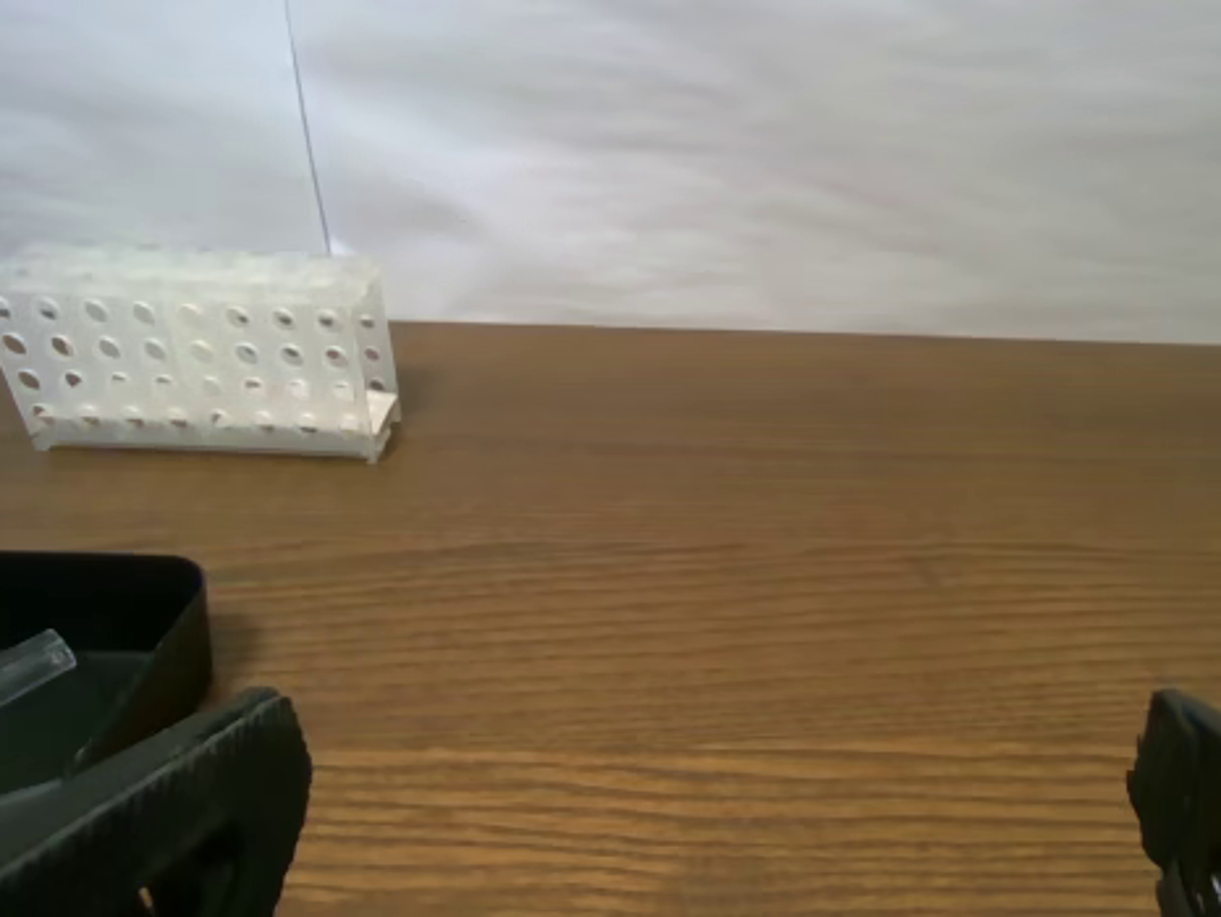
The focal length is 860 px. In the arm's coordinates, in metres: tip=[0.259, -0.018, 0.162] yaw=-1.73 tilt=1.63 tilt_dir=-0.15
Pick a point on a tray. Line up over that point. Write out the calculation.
Tray: pixel (64, 582)
Going straight down, the gripper lands: below the picture
Error right in the picture ≈ -0.247 m
Error up in the picture ≈ 0.161 m
Picture right, in the arm's axes = (cos(yaw), sin(yaw)) = (cos(-1.73), sin(-1.73)) = (-0.159, -0.987)
Picture up, in the arm's axes = (-sin(yaw), cos(yaw)) = (0.987, -0.159)
Move = error right × picture right + error up × picture up = -0.247 × (-0.159, -0.987) + 0.161 × (0.987, -0.159) = (0.198, 0.218) m
Target = tip + move = (0.259, -0.018) + (0.198, 0.218) = (0.457, 0.200) m
Distance to move = √(0.198² + 0.218²) = 0.294 m
Lined up before moving (within 0.02 m)? 0.294 ≥ 0.02, so no
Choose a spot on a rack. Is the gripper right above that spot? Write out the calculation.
Rack: pixel (192, 355)
Going straight down, the gripper lands: below the picture
Error right in the picture ≈ -0.280 m
Error up in the picture ≈ 0.306 m
Picture right, in the arm's axes = (cos(yaw), sin(yaw)) = (cos(-1.73), sin(-1.73)) = (-0.159, -0.987)
Picture up, in the arm's axes = (-sin(yaw), cos(yaw)) = (0.987, -0.159)
Move = error right × picture right + error up × picture up = -0.280 × (-0.159, -0.987) + 0.306 × (0.987, -0.159) = (0.347, 0.228) m
Target = tip + move = (0.259, -0.018) + (0.347, 0.228) = (0.606, 0.210) m
Distance to move = √(0.347² + 0.228²) = 0.415 m
Lined up (within 0.02 m)? 0.415 ≥ 0.02, so no
